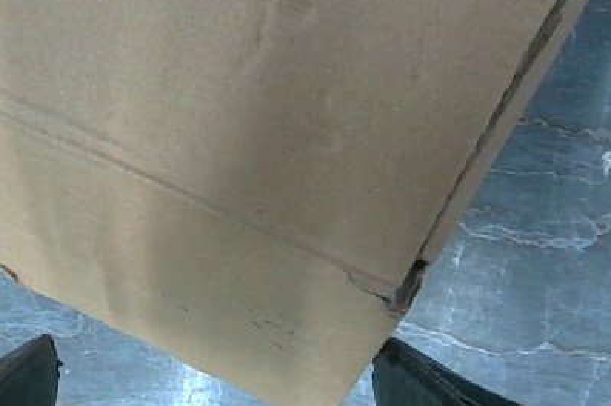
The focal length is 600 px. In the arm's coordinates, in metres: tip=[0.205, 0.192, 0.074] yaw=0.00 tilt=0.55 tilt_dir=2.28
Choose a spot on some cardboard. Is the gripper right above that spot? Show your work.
Cardboard: pixel (217, 129)
Spot straight below the gripper: (213, 352)
Offset right in the image ~ 0.003 m
Offset up in the image ~ 0.057 m
Image right, in the arm's axes = (cos(yaw), sin(yaw)) = (cos(0.00), sin(0.00)) = (1.000, 0.000)
Image up, in the arm's axes = (-sin(yaw), cos(yaw)) = (0.000, 1.000)
Move = offset right * image right + offset up * image up = 0.003 * (1.000, 0.000) + 0.057 * (0.000, 1.000) = (0.003, 0.057) m
Target = tip + move = (0.205, 0.192) + (0.003, 0.057) = (0.208, 0.249) m
Distance to move = sqrt(0.003**2 + 0.057**2) = 0.057 m
Lined up (within 0.02 m)? 0.057 >= 0.02, so no
